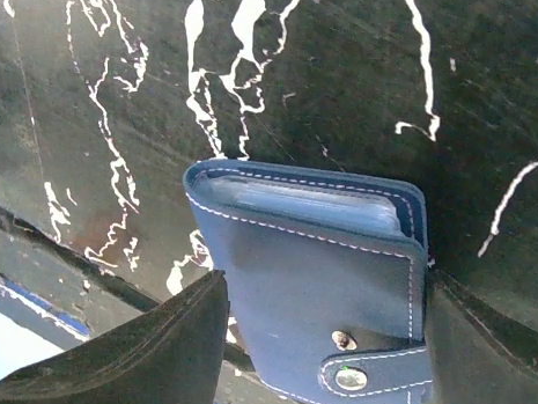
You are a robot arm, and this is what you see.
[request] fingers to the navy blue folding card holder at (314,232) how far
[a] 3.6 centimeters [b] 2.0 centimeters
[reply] b
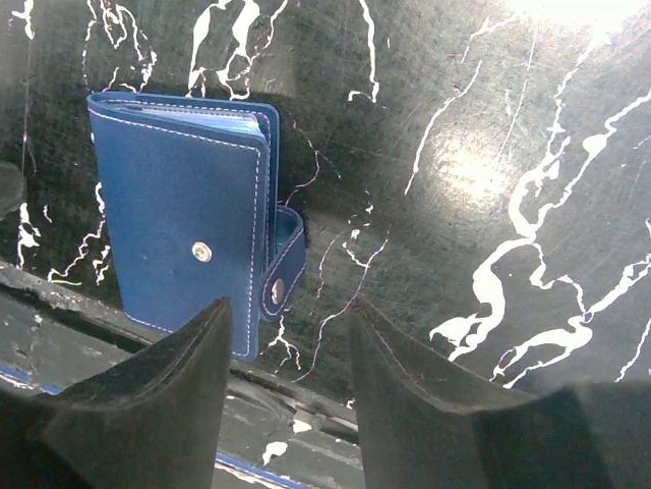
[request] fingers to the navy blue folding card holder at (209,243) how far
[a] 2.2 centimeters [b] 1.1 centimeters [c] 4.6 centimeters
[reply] c
